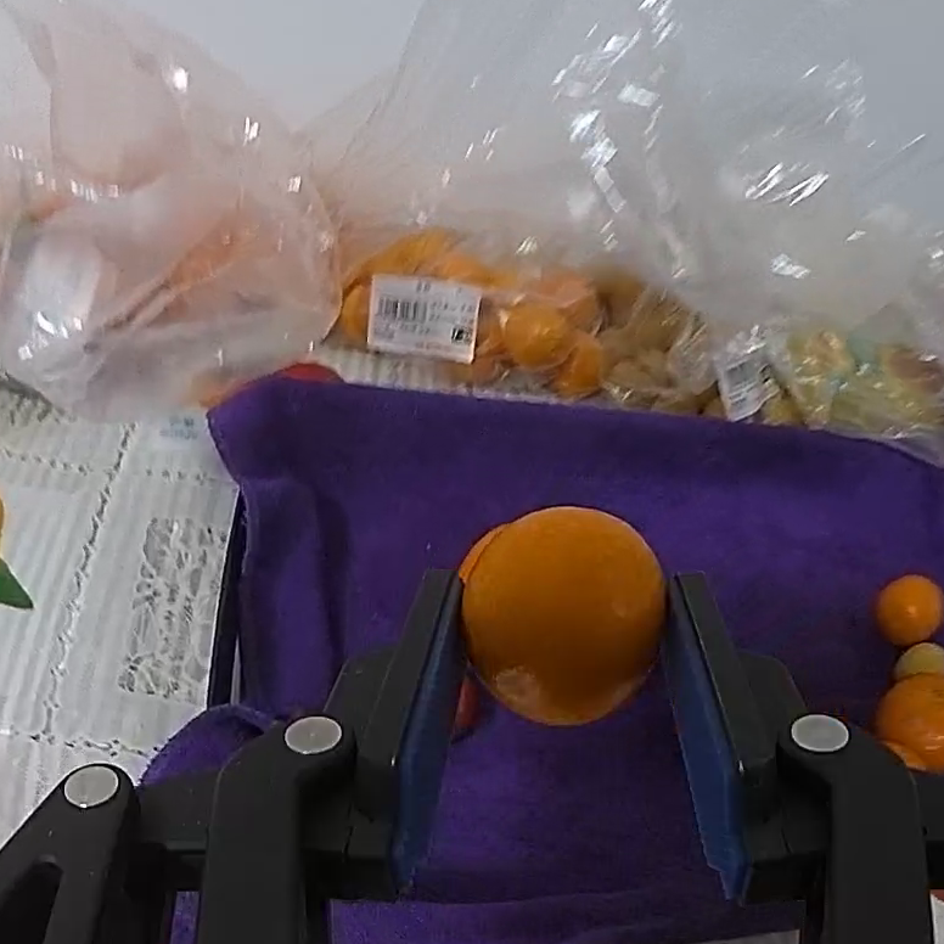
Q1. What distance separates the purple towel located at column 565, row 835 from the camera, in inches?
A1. 8

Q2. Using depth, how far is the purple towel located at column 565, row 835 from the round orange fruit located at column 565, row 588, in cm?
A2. 15

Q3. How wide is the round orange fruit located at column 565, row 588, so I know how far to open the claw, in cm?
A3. 3

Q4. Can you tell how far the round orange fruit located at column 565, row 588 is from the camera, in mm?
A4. 105

